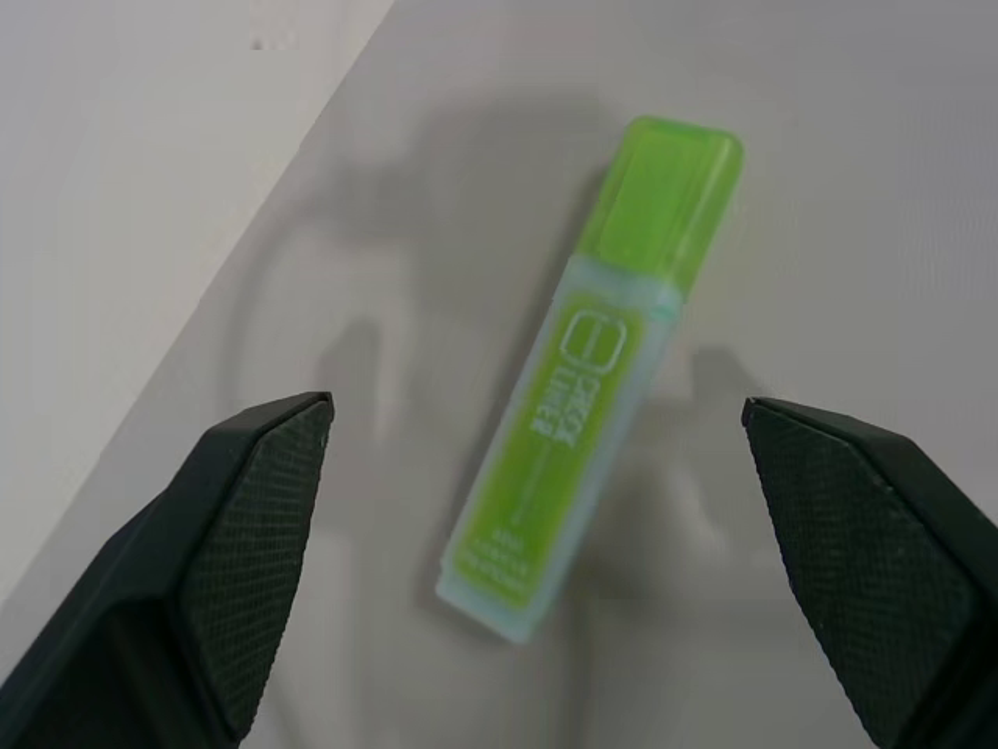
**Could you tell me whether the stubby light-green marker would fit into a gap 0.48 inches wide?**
No.

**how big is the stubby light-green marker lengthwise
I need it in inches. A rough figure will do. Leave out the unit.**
4

